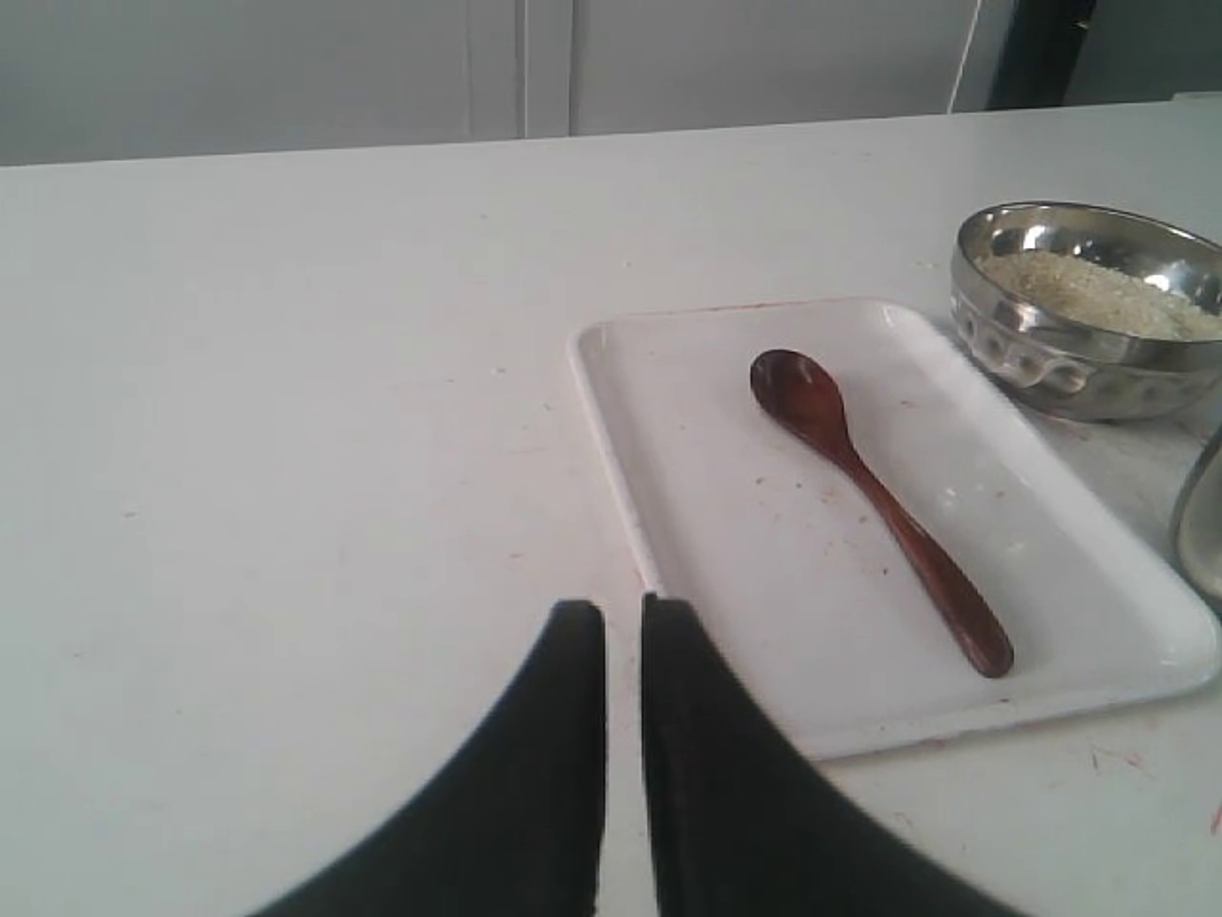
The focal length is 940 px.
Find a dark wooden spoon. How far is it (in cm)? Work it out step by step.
Pixel: (875, 499)
Endpoints: (764, 353), (1013, 658)
Apparent size = sqrt((1013 - 764)^2 + (658 - 353)^2) = 394 px
Physical size ≈ 18.9 cm
Distance from the camera = focal length * physical size / apparent size = 940 * 18.9 / 394 = 45.1 cm
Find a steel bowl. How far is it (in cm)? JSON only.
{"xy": [1070, 362], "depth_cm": 46.1}
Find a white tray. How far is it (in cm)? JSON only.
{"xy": [707, 495], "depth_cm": 43.2}
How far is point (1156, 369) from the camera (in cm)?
45.0
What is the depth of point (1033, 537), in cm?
42.5
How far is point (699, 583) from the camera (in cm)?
38.9
